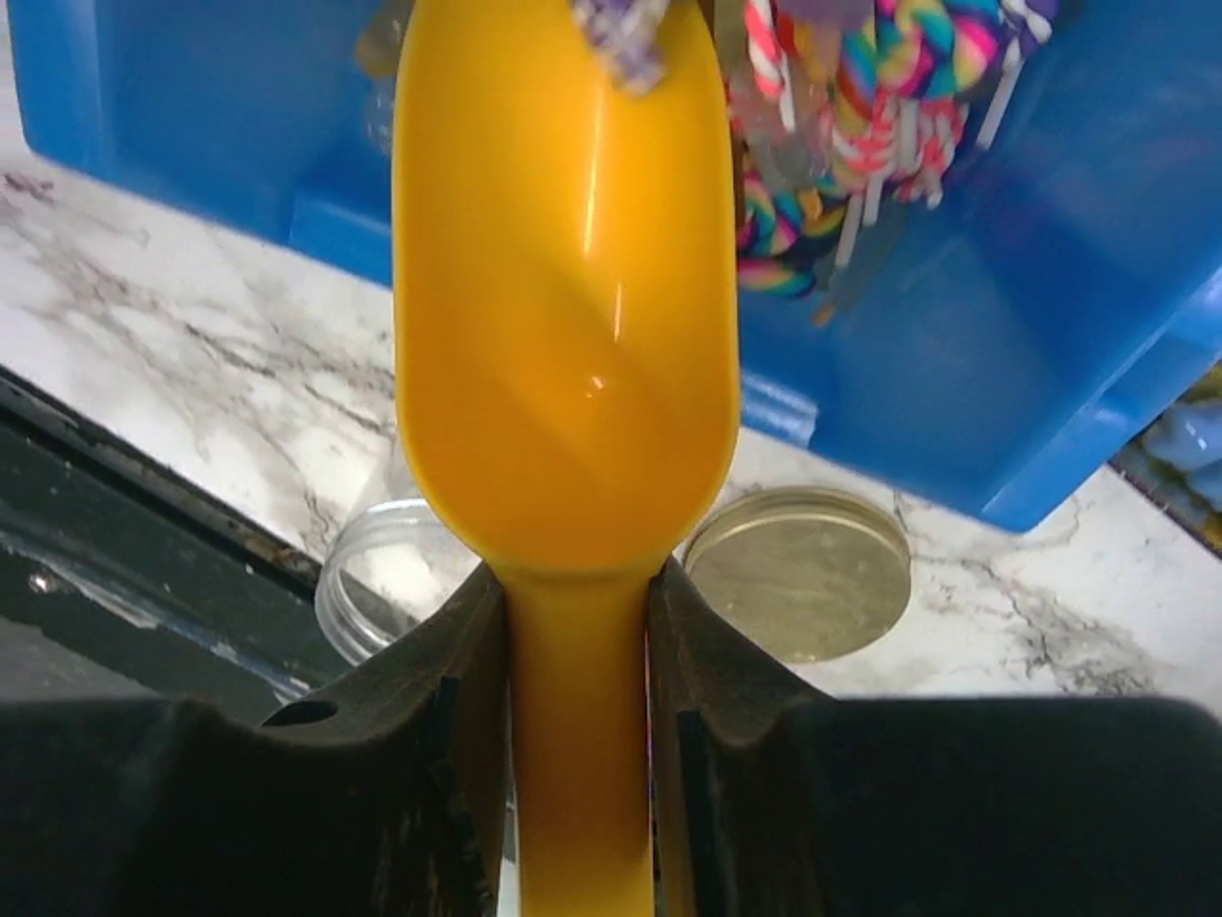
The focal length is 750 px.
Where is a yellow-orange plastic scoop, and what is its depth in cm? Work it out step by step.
Position in the image: (566, 335)
Edges: (410, 461), (729, 453)
Apparent span = √((729 − 410)² + (461 − 453)²) = 319 px
True span ≈ 5.2 cm
Distance from the camera = focal length × true span ÷ apparent span = 750 × 5.2 ÷ 319 = 12.2 cm
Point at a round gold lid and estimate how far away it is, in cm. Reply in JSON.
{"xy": [799, 564], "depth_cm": 27.0}
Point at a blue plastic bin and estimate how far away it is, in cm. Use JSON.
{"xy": [1041, 314], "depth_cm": 12.3}
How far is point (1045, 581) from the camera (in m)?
0.278
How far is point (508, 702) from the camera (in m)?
0.112
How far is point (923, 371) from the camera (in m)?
0.154
